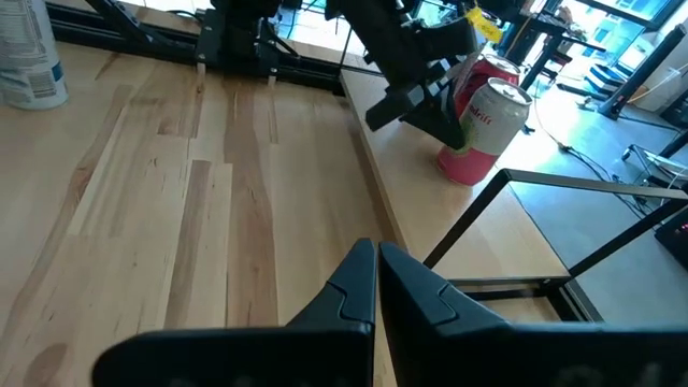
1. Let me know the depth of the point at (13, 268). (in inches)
10.3 inches
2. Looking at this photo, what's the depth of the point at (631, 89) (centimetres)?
376.9 centimetres
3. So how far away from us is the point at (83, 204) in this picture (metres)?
0.316 metres
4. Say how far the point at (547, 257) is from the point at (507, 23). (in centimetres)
237.8 centimetres
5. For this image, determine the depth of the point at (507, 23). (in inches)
89.8 inches
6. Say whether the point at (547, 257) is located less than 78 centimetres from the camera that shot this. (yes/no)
yes
